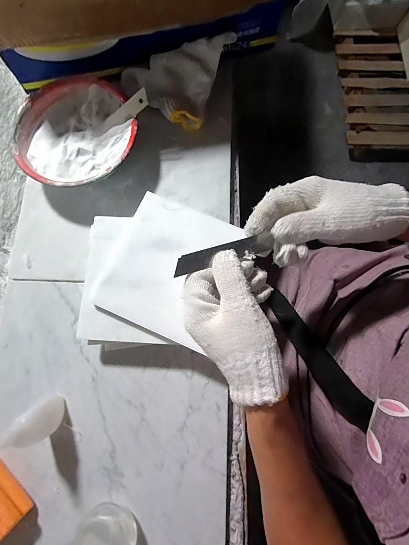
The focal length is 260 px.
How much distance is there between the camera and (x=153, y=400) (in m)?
0.317

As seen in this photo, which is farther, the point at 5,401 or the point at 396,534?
the point at 5,401

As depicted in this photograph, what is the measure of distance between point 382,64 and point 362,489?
170.0 centimetres

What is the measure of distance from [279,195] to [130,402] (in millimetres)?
294

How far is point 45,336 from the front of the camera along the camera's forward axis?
0.336 metres

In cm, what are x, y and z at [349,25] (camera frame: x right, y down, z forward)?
(69.9, -119.1, 123.6)

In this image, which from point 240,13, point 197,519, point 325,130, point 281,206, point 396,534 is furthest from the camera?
point 325,130

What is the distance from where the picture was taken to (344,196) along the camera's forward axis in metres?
0.229

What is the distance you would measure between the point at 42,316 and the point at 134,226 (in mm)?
175

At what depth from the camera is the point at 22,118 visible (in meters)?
0.359

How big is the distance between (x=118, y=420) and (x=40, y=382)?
0.361 ft

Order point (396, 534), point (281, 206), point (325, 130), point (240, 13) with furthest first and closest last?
point (325, 130)
point (240, 13)
point (281, 206)
point (396, 534)

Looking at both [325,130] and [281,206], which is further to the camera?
[325,130]

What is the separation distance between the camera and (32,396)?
1.034ft

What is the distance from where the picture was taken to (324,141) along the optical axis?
1254 millimetres

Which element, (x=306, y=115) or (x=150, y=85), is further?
(x=306, y=115)

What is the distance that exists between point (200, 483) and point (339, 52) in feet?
5.883

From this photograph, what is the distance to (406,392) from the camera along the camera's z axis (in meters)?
0.212

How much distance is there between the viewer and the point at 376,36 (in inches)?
49.01

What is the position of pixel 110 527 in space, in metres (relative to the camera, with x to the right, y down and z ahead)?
(-0.098, 0.265, 0.267)

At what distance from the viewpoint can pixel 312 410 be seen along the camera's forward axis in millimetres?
351

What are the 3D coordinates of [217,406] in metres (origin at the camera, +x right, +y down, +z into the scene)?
(0.016, 0.163, 0.313)

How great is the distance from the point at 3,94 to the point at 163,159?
0.300 m
